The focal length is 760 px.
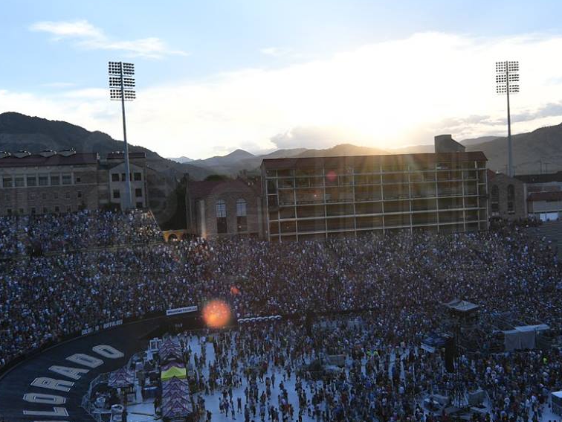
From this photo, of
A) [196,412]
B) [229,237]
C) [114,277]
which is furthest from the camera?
[229,237]

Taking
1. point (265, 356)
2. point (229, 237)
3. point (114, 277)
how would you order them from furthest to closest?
1. point (229, 237)
2. point (114, 277)
3. point (265, 356)

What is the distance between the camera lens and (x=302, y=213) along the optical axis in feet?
229

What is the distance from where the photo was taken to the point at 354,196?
235 feet

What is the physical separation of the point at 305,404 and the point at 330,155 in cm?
4852

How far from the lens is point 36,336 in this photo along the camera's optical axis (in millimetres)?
31621

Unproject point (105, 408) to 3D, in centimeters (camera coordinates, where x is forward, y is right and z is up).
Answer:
(2672, -614, -694)

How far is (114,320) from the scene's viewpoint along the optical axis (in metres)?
35.5

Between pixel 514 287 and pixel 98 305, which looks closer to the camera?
pixel 98 305

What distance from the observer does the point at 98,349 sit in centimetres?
3299

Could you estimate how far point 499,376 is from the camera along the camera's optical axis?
27157 mm

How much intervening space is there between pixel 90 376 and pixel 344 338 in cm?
1068

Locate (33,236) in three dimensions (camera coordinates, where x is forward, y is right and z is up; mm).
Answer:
(43311, -14008, -1465)

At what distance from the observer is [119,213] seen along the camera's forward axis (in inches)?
2081

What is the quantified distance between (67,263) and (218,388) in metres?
15.0

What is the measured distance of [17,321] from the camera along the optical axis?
106 ft

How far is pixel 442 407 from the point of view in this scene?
24.6 metres

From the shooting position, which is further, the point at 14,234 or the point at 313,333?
the point at 14,234

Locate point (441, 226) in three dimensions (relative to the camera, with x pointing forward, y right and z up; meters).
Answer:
(74.33, 15.88, -1.59)

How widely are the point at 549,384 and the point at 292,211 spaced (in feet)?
145

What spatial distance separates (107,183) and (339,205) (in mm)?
24500

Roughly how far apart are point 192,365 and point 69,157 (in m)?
51.8

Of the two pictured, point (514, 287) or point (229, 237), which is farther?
point (229, 237)
